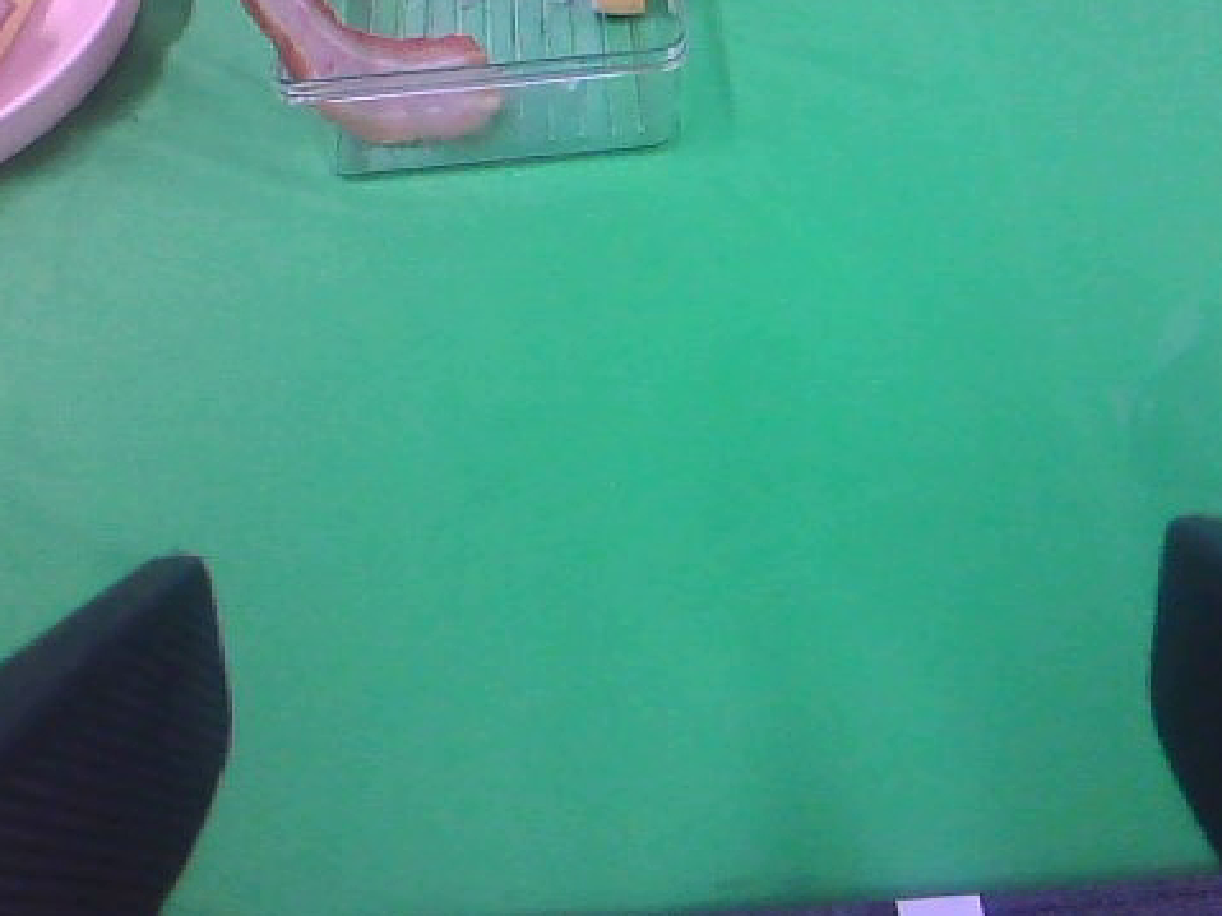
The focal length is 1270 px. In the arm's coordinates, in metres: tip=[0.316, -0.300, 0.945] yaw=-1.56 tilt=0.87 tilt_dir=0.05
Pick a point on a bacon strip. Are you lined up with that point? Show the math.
Bacon strip: pixel (315, 44)
Spot straight below the gripper: (685, 851)
Offset right in the image ≈ -0.119 m
Offset up in the image ≈ 0.243 m
Image right, in the arm's axes = (cos(yaw), sin(yaw)) = (cos(-1.56), sin(-1.56)) = (0.011, -1.000)
Image up, in the arm's axes = (-sin(yaw), cos(yaw)) = (1.000, 0.011)
Move = offset right * image right + offset up * image up = -0.119 * (0.011, -1.000) + 0.243 * (1.000, 0.011) = (0.242, 0.122) m
Goal = tip + move = (0.316, -0.300) + (0.242, 0.122) = (0.558, -0.178) m
Length of the move = sqrt(0.242^2 + 0.122^2) = 0.271 m
Lined up (within 0.02 m)? 0.271 >= 0.02, so no
